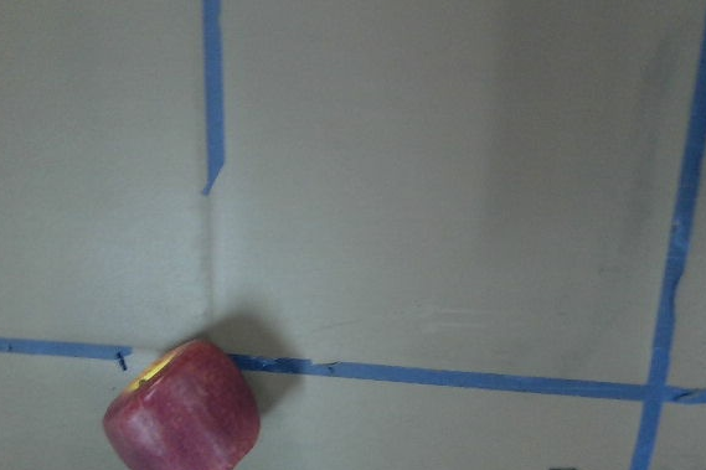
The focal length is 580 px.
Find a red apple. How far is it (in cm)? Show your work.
Pixel: (186, 419)
Opposite edges: (130, 467), (243, 376)
Apparent size = √((243 − 130)² + (467 − 376)²) = 145 px
True size ≈ 7.2 cm
Depth = focal length × true size ÷ apparent size = 580 × 7.2 ÷ 145 = 28.8 cm
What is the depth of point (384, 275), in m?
0.317
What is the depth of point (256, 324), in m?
0.335
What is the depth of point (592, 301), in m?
0.306
